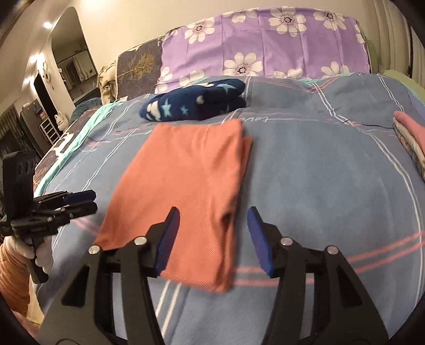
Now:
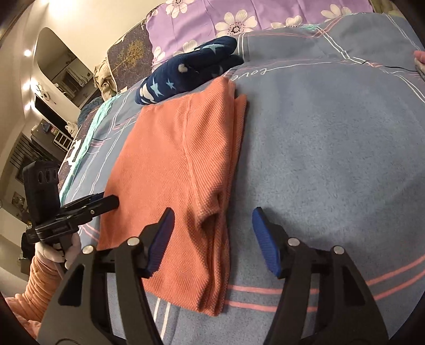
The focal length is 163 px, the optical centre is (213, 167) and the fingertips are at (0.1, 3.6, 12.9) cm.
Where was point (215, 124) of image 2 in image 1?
[232, 153]
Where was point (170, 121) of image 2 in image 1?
[188, 143]
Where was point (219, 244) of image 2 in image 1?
[230, 235]
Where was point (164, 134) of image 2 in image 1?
[182, 151]
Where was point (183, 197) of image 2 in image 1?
[202, 201]
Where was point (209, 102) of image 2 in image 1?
[228, 136]
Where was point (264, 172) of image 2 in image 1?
[262, 192]
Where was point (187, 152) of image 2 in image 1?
[206, 169]
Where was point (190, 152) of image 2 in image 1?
[209, 170]
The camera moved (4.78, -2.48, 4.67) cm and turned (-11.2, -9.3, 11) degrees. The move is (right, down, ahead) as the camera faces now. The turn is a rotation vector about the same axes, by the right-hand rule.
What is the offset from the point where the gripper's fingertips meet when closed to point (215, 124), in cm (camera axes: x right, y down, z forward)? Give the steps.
Same point in image 1: (232, 153)
Lens distortion: small
Without the rotation = (232, 153) rotated by (11.2, 9.3, -11) degrees = (254, 113)
Parallax in x = 254 - 215 = 39 px
Pixels from centre = 254 - 213 = 41 px
Depth = (focal length · move right - pixels from centre · move ahead) / parallax = (163 · 4.78 - 41 · 4.67) / 39 = (779.14 - 191.47) / 39 = 587.67 / 39 = 15.1 cm
Right of the camera = (x - centre x) · depth / focal length = (215 - 213) · 15.1 / 163 = 0.2 cm
Down from the camera = (y - centre y) · depth / focal length = (124 - 167) · 15.1 / 163 = -4.0 cm
From the fingertips = (right, down, depth) - fingertips = (0.2, -4.0, 15.1) - (0.1, 3.6, 12.9) = (0.1, -7.6, 2.2) cm
Would the fingertips close on that exact spot? no
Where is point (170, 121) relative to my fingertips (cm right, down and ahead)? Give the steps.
Same point in image 1: (188, 143)
Lens distortion: small
Without the rotation = (188, 143) rotated by (11.2, 9.3, -11) degrees = (207, 113)
Parallax in x = 207 - 170 = 37 px
Pixels from centre = 207 - 213 = -6 px
Depth = (focal length · move right - pixels from centre · move ahead) / parallax = (163 · 4.78 - (-6) · 4.67) / 37 = (779.14 - (-28.02)) / 37 = 807.16 / 37 = 21.8 cm
Right of the camera ≈ -5.9 cm
Down from the camera ≈ -6.4 cm
From the fingertips = (right, down, depth) - fingertips = (-5.9, -6.4, 21.8) - (0.1, 3.6, 12.9) = (-6.0, -10.0, 8.9) cm
Would the fingertips close on that exact spot? no
